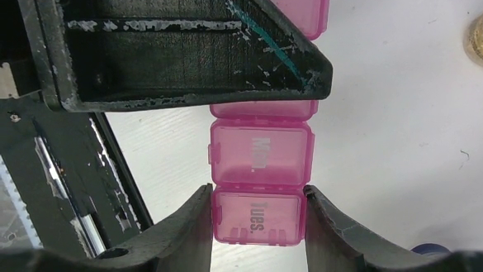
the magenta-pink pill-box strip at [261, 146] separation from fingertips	3.3 cm
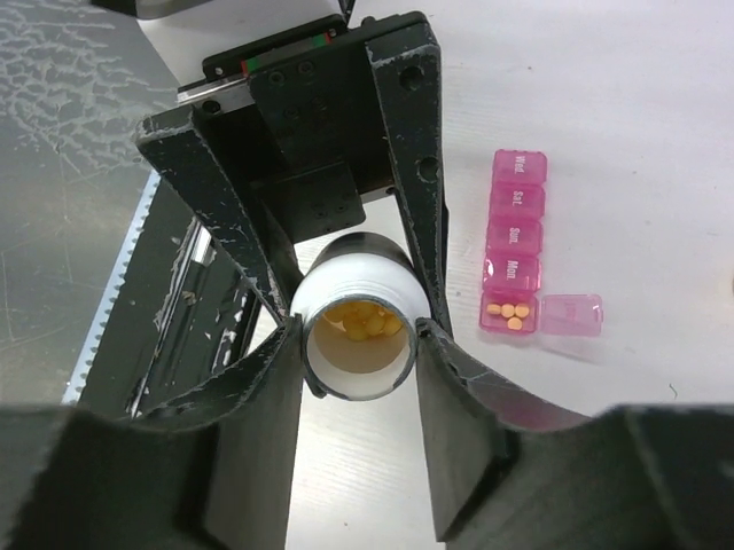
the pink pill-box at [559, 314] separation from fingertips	20.0 cm
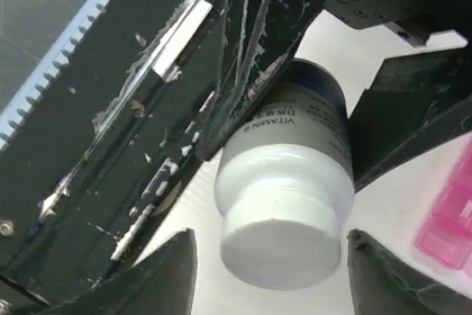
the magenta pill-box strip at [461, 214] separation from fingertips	22.6 cm
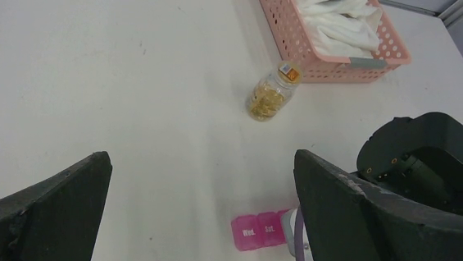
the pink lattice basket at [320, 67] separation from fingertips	41.2 cm
